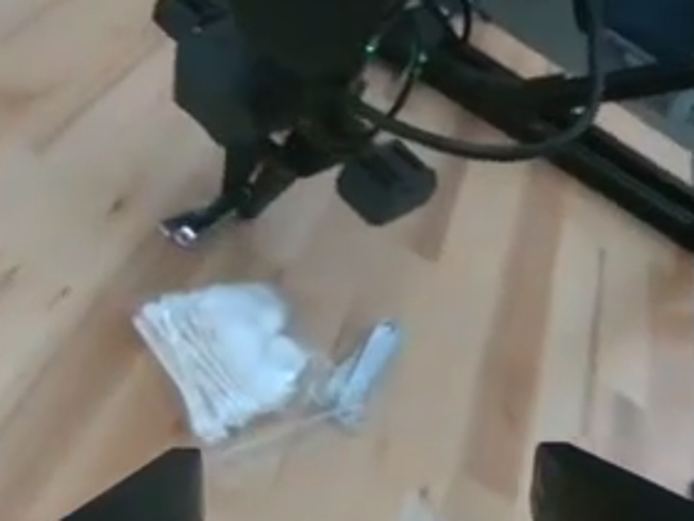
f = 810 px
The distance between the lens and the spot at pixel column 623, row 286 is 65 centimetres.
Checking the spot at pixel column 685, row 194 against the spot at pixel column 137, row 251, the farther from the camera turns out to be the spot at pixel column 685, row 194.
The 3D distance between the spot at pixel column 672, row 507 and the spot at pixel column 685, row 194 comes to 73 centimetres.
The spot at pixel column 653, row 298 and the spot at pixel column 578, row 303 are 9 centimetres apart.
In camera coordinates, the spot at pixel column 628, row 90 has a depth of 70 centimetres.
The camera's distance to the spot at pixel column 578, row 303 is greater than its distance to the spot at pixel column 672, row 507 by 52 centimetres.
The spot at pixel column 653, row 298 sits 66 centimetres from the camera.
